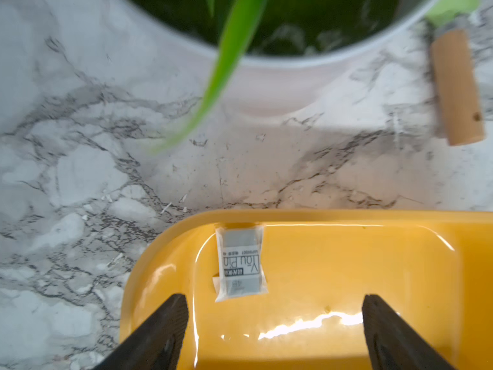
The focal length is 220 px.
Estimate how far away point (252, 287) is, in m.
0.160
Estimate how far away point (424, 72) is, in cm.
17.7
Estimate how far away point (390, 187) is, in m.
0.177
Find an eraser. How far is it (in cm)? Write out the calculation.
Pixel: (241, 263)
Edges: (218, 263), (260, 261)
Size in pixels = sqrt((260 - 218)^2 + (263 - 261)^2) = 42 px
Physical size ≈ 3.1 cm
Distance = focal length * physical size / size in pixels = 220 * 3.1 / 42 = 16.2 cm
